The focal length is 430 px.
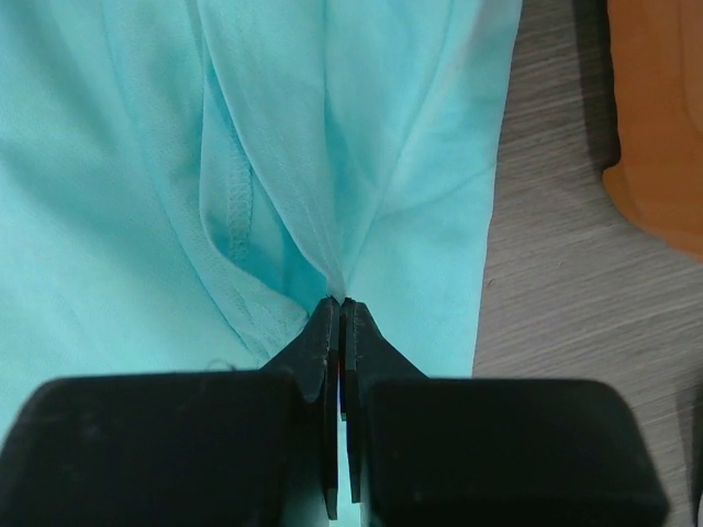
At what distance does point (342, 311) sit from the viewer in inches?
5.25

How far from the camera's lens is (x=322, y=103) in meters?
0.17

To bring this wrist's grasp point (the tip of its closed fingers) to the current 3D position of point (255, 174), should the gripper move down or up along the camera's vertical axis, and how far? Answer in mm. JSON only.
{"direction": "up", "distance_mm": 54}

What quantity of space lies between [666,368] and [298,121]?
0.24 metres

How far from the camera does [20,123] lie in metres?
0.17

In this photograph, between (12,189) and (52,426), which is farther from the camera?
(12,189)

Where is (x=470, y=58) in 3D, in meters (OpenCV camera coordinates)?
(0.051, -0.089, 0.187)

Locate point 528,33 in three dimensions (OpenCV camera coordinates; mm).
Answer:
(82, -107, 199)

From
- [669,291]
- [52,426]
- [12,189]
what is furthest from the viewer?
[669,291]

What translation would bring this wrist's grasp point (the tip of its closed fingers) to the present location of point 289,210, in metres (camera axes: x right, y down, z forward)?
(-0.022, -0.039, 0.021)

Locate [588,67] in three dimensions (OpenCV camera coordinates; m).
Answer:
(0.114, -0.095, 0.206)

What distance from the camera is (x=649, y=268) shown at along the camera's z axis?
230 mm

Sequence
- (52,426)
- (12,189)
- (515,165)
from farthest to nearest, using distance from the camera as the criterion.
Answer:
(515,165), (12,189), (52,426)

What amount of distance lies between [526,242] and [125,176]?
18.9cm

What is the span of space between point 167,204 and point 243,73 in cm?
6.3

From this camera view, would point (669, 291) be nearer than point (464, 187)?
No

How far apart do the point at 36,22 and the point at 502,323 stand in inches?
9.59

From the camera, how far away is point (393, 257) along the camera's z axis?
0.644 ft

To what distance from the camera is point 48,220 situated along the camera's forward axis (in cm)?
17.6

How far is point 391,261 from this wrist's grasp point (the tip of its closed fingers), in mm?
54

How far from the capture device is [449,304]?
206 mm

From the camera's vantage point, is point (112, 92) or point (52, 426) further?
point (112, 92)

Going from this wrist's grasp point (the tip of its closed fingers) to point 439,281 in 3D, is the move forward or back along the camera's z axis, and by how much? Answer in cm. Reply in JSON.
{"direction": "forward", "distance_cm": 5.3}

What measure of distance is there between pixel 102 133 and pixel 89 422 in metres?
0.18

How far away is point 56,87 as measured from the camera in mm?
172

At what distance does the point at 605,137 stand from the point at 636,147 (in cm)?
3.5

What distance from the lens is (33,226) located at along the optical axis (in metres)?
0.18
